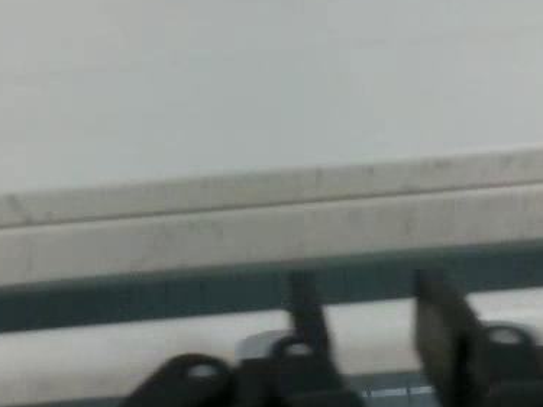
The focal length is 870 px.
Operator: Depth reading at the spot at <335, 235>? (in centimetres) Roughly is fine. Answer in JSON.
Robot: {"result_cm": 29}
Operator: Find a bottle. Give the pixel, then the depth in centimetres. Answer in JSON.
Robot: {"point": null, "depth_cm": null}
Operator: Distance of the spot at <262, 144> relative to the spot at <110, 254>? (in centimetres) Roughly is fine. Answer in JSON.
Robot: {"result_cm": 6}
